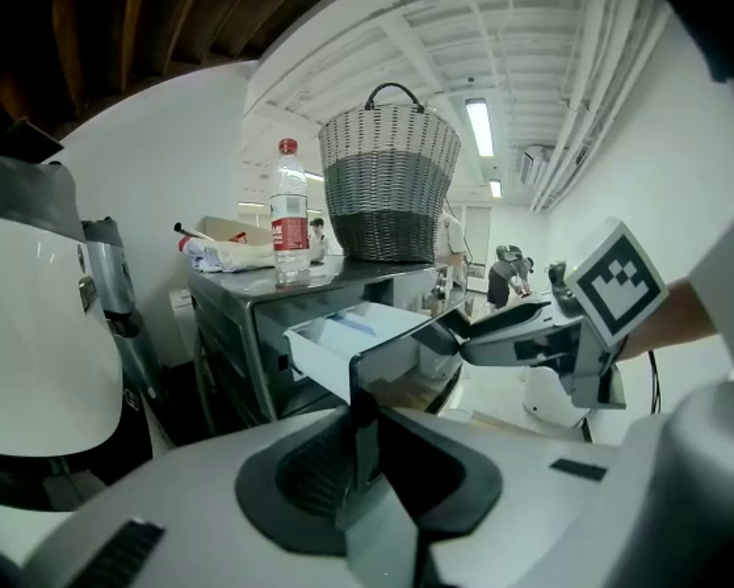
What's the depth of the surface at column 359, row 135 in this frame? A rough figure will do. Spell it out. four hundred thirty-two millimetres
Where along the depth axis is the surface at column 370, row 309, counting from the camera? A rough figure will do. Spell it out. two hundred eighty-two millimetres
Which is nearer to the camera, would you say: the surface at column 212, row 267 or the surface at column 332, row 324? the surface at column 332, row 324
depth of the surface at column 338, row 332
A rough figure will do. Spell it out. two hundred twenty millimetres
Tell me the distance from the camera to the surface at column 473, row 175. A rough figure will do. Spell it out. three thousand one hundred ninety-six millimetres
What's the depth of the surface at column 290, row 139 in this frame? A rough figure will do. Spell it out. two hundred seventy-seven millimetres
